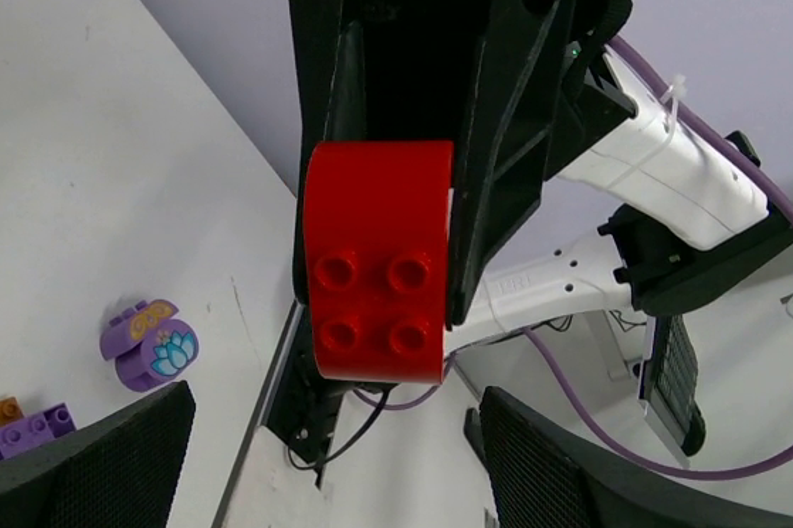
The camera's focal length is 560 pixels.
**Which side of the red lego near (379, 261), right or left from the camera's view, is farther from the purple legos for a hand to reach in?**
right

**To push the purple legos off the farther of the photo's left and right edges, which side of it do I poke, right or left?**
left

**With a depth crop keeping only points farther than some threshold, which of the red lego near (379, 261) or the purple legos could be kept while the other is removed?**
the purple legos

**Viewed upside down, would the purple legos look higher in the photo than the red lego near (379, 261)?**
yes

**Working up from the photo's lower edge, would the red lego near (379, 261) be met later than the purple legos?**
yes

